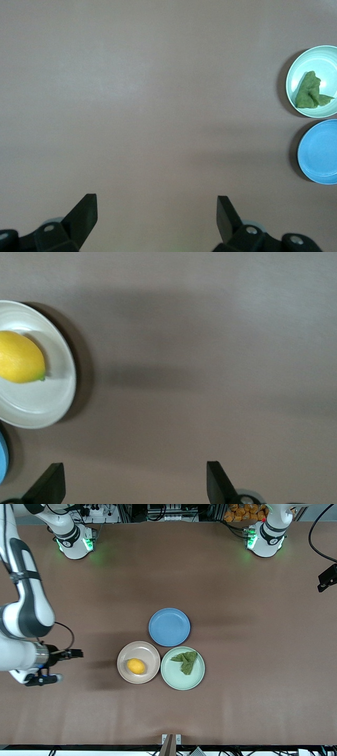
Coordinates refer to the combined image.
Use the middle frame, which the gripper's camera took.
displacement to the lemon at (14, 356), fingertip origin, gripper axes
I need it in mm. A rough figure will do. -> Approximately 168mm to the left, 69mm up and 161mm forward.
